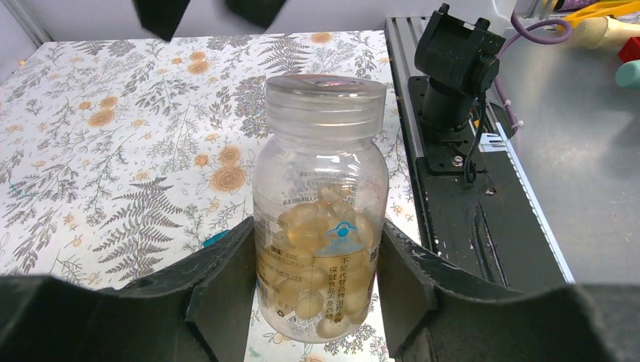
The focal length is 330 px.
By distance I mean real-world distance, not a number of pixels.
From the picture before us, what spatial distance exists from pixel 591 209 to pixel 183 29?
76.7 centimetres

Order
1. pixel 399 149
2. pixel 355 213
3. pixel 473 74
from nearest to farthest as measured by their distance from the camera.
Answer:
pixel 355 213, pixel 473 74, pixel 399 149

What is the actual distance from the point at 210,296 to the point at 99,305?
0.037 m

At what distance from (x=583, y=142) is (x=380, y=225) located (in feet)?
1.517

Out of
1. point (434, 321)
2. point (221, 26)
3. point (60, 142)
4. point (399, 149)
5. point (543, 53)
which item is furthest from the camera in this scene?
point (221, 26)

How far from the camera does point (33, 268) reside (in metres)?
0.362

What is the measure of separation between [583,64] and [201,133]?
2.065 feet

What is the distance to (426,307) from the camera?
0.074 m

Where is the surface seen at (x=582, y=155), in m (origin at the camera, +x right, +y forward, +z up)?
(0.341, 0.419, 0.038)

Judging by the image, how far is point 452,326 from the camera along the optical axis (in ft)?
0.198

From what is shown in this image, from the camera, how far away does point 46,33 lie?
0.685m

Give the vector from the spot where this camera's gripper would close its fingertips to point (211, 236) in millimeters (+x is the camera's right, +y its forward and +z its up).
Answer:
(-125, 225, -41)

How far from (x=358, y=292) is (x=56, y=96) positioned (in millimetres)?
671

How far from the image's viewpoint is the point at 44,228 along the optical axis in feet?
1.284

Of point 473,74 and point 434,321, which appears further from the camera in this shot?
point 473,74

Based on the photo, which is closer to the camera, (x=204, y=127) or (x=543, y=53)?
(x=204, y=127)

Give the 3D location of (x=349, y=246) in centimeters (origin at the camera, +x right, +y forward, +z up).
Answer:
(0.9, 10.9, -2.1)

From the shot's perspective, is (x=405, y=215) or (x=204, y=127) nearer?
(x=405, y=215)

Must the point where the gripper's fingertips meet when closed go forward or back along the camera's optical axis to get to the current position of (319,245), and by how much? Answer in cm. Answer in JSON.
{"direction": "back", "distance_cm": 4.2}

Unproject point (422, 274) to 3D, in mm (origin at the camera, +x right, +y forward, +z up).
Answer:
(26, 83, -23)

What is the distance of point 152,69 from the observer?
591 millimetres

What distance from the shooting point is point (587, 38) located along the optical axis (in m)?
0.539

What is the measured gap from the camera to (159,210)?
0.400 meters

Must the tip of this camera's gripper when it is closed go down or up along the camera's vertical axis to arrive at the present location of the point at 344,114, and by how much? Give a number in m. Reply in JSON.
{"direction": "up", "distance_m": 0.039}

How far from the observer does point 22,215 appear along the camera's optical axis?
0.406 meters

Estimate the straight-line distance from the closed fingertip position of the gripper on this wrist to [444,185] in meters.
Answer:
0.293

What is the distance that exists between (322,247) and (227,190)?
329mm
